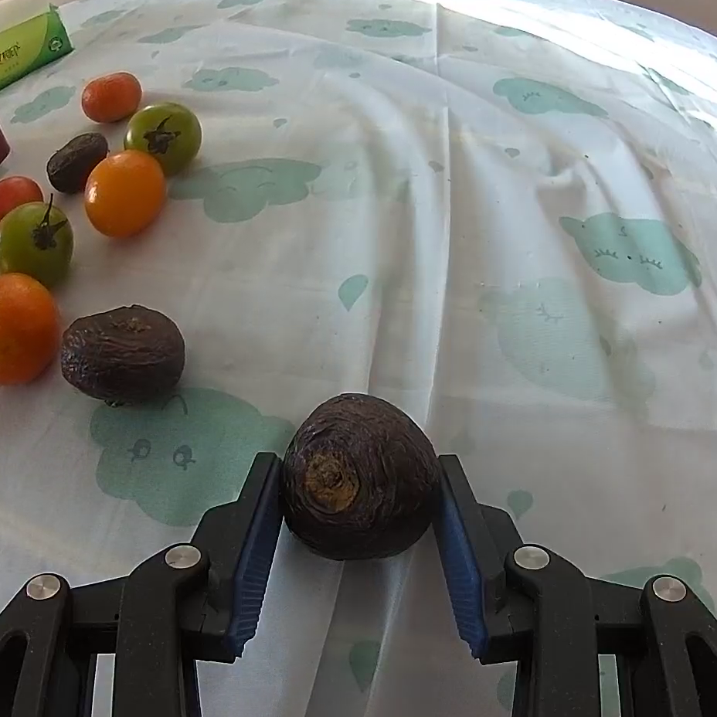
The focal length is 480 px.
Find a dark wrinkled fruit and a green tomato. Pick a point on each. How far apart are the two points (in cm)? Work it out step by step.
Dark wrinkled fruit: at (358, 480), depth ≈ 10.2 cm
Green tomato: at (165, 131), depth ≈ 18.4 cm
Offset across the image ≈ 15.0 cm
Depth offset = 18.4 - 10.2 = 8.2 cm
Total distance = sqrt(offset across the image^2 + depth offset^2) = sqrt(15.0^2 + 8.2^2) = 17.1 cm
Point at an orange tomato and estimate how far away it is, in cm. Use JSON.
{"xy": [127, 191], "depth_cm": 16.7}
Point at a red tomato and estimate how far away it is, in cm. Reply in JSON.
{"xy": [15, 191], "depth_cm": 17.4}
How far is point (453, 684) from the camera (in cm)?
9.6
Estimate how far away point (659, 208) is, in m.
0.19
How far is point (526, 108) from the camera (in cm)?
23.2
